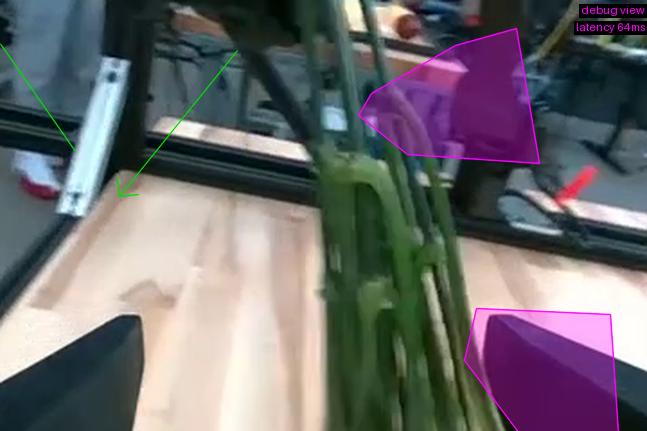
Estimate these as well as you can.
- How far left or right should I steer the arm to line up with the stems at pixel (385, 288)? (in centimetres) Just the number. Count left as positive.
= -0.9
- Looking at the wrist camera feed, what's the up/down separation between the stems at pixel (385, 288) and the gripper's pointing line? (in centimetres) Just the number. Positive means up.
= 1.3
